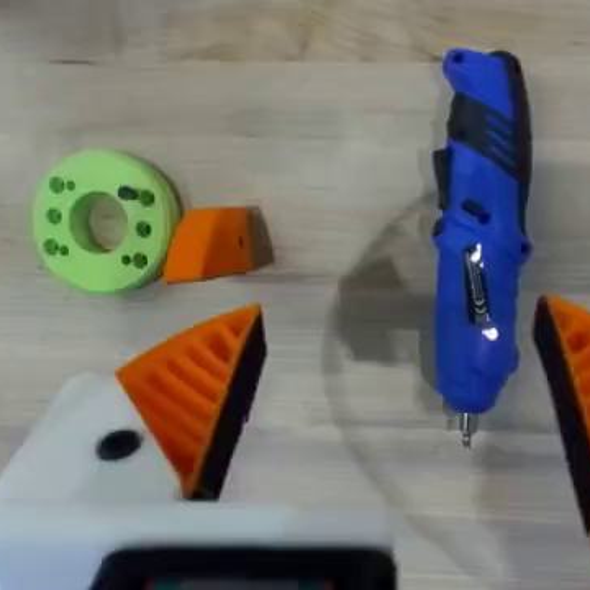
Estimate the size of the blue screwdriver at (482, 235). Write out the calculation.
Actual span ≈ 19.7 cm
Edge pixels: (482, 53), (482, 412)
Span in pixels = 412 - 53 = 359 px
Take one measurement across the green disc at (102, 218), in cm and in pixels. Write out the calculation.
Actual span ≈ 8.6 cm
Edge pixels: (77, 287), (125, 156)
Span in pixels = sqrt((125 - 77)^2 + (287 - 156)^2) = 140 px
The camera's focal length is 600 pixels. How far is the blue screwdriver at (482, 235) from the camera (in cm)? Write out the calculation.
Distance from the camera = focal length * actual span / span in pixels = 600 * 19.7 / 359 = 32.9 cm
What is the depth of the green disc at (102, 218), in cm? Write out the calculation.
Distance from the camera = focal length * actual span / span in pixels = 600 * 8.6 / 140 = 36.9 cm
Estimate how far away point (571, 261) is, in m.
0.36
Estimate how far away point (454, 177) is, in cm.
33.1
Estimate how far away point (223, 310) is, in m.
0.38
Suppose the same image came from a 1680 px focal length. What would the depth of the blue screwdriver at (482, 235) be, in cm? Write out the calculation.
Distance from the camera = focal length * actual span / span in pixels = 1680 * 19.7 / 359 = 92.2 cm
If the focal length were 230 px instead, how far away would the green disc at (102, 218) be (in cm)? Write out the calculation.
Distance from the camera = focal length * actual span / span in pixels = 230 * 8.6 / 140 = 14.1 cm
